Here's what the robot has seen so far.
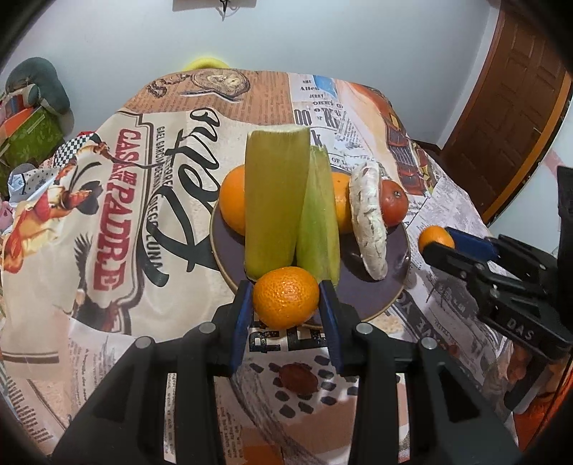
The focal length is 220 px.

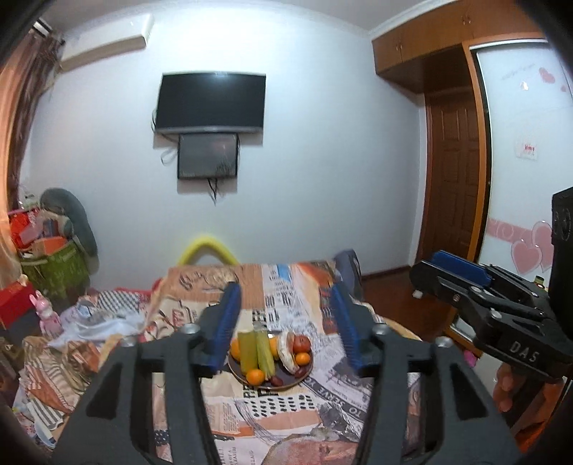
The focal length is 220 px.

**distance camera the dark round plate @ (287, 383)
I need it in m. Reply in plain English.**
I'd estimate 0.366m.

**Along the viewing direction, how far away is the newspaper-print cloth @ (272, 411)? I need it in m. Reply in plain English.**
Close to 0.305m.

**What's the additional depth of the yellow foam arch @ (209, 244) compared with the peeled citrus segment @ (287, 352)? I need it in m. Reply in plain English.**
Around 1.033m deeper.

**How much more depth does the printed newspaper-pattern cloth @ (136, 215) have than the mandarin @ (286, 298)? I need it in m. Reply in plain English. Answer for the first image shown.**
Depth difference is 0.069m.

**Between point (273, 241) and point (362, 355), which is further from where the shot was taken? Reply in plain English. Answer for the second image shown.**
Point (273, 241) sits farther back.

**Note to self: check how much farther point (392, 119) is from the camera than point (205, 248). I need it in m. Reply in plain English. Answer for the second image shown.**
That's about 0.296m.

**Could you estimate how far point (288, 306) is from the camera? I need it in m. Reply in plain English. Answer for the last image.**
Somewhere near 0.681m.

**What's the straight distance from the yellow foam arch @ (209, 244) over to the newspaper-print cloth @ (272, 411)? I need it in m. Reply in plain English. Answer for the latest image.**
It's about 1.268m.

